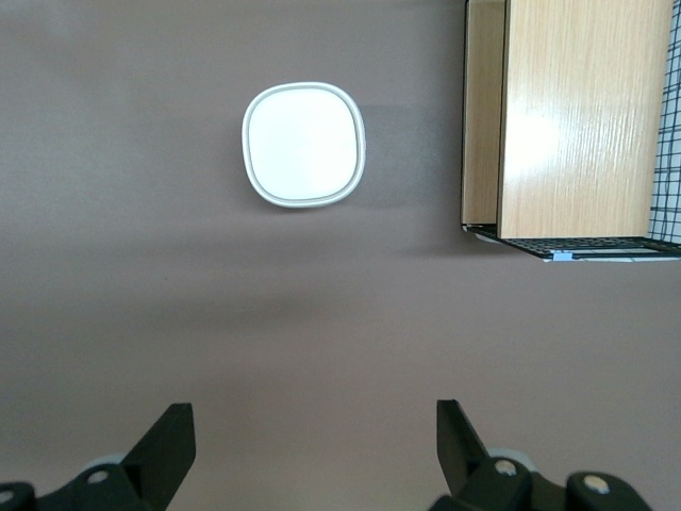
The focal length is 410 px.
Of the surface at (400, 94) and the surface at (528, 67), the surface at (528, 67) is higher.
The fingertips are 0.445 metres off the work surface.
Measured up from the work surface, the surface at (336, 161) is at 0.135 metres.
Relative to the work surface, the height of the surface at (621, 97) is 0.162 metres.
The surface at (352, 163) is 0.134 metres above the work surface.
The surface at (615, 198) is 0.163 metres above the work surface.
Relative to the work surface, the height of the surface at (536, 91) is 0.163 metres.
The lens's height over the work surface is 0.589 metres.
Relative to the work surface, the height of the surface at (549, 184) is 0.163 metres.
